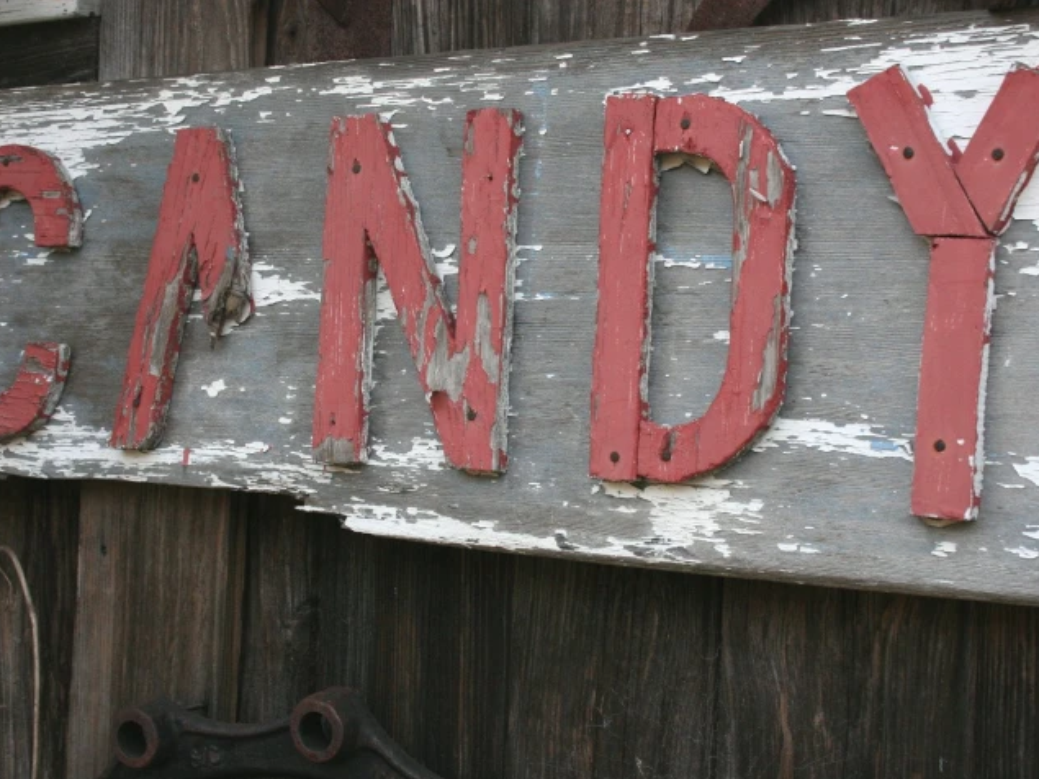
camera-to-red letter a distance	1.6 metres
